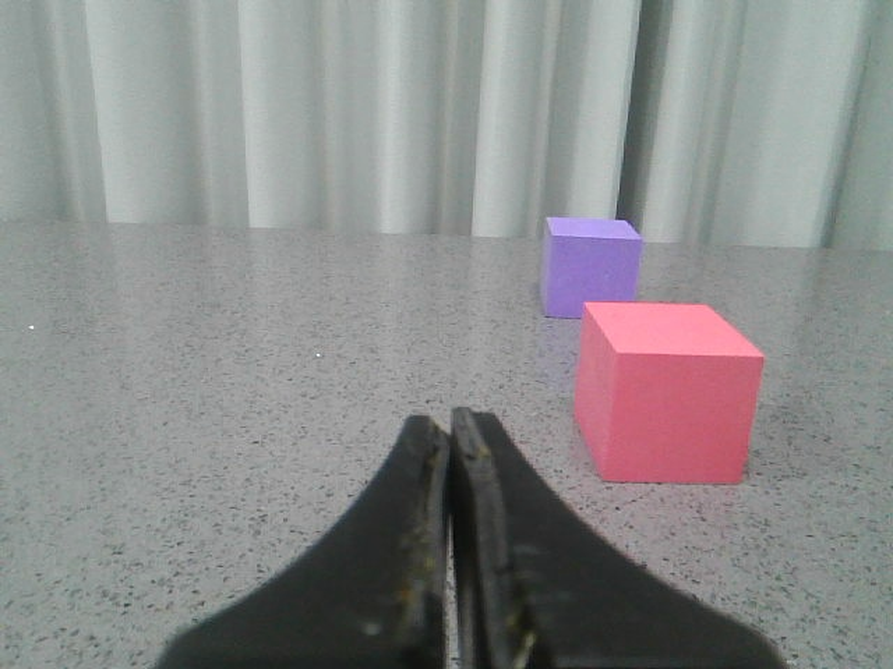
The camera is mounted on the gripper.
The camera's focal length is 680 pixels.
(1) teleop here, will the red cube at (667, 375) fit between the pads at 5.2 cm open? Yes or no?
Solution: no
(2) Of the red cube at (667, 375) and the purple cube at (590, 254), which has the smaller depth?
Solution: Comparing the red cube at (667, 375) and the purple cube at (590, 254), the smaller distance from the camera belongs to the red cube.
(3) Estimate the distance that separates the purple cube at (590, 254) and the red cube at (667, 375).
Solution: As the crow flies, the purple cube at (590, 254) to the red cube at (667, 375) is 20.0 cm.
